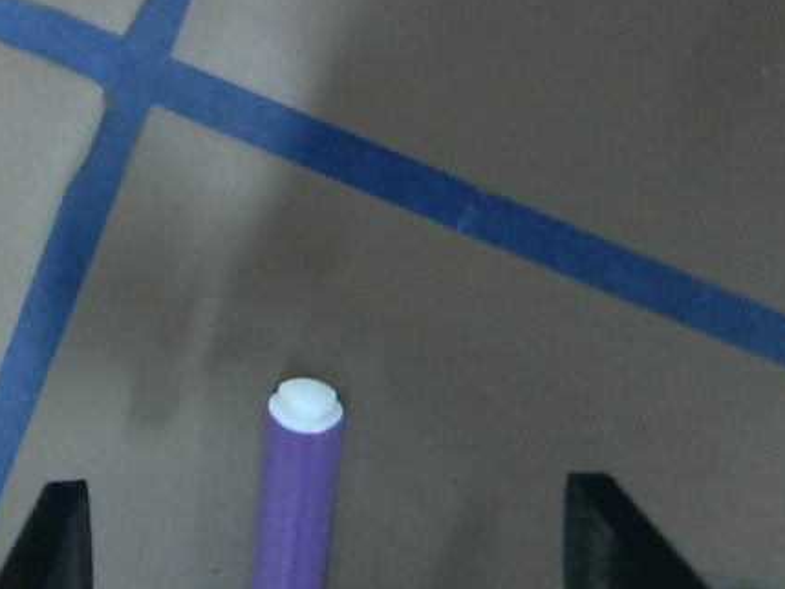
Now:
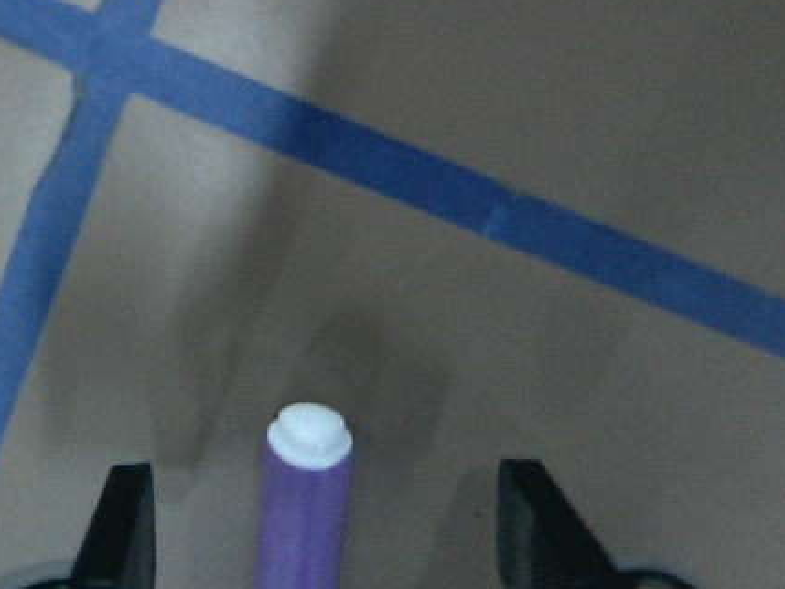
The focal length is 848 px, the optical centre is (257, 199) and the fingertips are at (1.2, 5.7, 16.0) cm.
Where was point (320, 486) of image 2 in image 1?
[315, 450]
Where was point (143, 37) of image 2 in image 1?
[165, 57]
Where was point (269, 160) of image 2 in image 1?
[272, 163]
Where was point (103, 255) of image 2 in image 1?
[126, 245]
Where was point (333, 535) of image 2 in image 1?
[328, 494]
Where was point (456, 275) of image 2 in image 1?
[434, 265]
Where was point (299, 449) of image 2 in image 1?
[296, 417]
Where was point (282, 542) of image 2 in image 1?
[281, 501]
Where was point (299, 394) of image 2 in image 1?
[296, 369]
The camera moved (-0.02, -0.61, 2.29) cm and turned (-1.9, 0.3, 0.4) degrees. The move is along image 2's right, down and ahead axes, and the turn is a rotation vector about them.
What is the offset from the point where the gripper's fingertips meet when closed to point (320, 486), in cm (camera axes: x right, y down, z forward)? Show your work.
In image 1: (315, 450)
Lens distortion: small
Without the rotation = (315, 450) rotated by (1.9, -0.3, -0.4) degrees = (312, 419)
Parallax in y = 419 - 486 = -67 px
Pixels from centre = 419 - 199 = 220 px
Depth = (focal length * move down - pixels from centre * move ahead) / parallax = (848 * (-0.61) - 220 * 2.29) / (-67) = (-517.28 - 503.8) / (-67) = -1021.08 / (-67) = 15.2 cm
Right of the camera = (x - centre x) * depth / focal length = (320 - 257) * 15.2 / 848 = 1.1 cm
Down from the camera = (y - centre y) * depth / focal length = (486 - 199) * 15.2 / 848 = 5.1 cm
Offset = (right, down, depth) - fingertips = (1.1, 5.1, 15.2) - (1.2, 5.7, 16.0) = (-0.1, -0.6, -0.8) cm
Between the fingers? yes
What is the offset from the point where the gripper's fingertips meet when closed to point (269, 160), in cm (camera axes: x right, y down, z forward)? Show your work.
In image 1: (272, 163)
Lens distortion: small
Without the rotation = (272, 163) rotated by (1.9, -0.3, -0.4) degrees = (267, 135)
Parallax in y = 135 - 160 = -25 px
Pixels from centre = 135 - 199 = -64 px
Depth = (focal length * move down - pixels from centre * move ahead) / parallax = (848 * (-0.61) - (-64) * 2.29) / (-25) = (-517.28 - (-146.56)) / (-25) = -370.72 / (-25) = 14.8 cm
Right of the camera = (x - centre x) * depth / focal length = (269 - 257) * 14.8 / 848 = 0.2 cm
Down from the camera = (y - centre y) * depth / focal length = (160 - 199) * 14.8 / 848 = -0.7 cm
Offset = (right, down, depth) - fingertips = (0.2, -0.7, 14.8) - (1.2, 5.7, 16.0) = (-1.0, -6.4, -1.2) cm
Between the fingers? no
